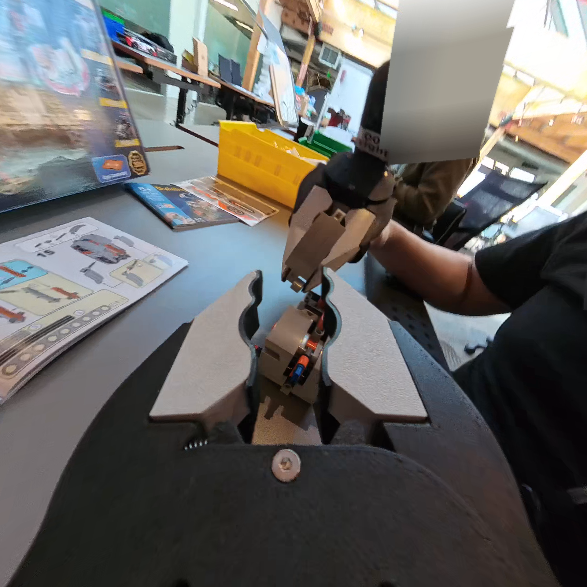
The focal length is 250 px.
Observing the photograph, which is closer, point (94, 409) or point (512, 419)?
point (94, 409)

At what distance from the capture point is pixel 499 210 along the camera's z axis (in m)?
1.058

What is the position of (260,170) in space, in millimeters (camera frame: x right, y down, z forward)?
(-71, -267, 534)

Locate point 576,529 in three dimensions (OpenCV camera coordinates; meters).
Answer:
(0.199, 0.166, 0.173)

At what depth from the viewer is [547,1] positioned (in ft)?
13.750

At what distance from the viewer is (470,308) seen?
14.95 inches

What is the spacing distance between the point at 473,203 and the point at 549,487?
139.7 centimetres

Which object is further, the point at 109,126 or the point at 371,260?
the point at 371,260

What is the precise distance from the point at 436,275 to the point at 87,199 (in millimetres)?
481

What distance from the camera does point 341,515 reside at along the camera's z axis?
0.043 metres

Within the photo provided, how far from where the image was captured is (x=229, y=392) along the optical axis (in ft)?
0.224

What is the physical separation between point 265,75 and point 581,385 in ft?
19.686

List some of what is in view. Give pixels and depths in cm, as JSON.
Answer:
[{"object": "yellow bin", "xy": [260, 165], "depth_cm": 52.7}, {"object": "printed box", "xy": [57, 95], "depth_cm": 24.8}, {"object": "grey table", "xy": [133, 349], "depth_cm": 18.9}]

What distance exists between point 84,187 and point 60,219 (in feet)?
0.152

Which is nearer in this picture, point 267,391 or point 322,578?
point 322,578

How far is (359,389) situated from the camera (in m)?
0.069

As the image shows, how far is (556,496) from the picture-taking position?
0.604ft

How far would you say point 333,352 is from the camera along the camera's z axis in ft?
0.265
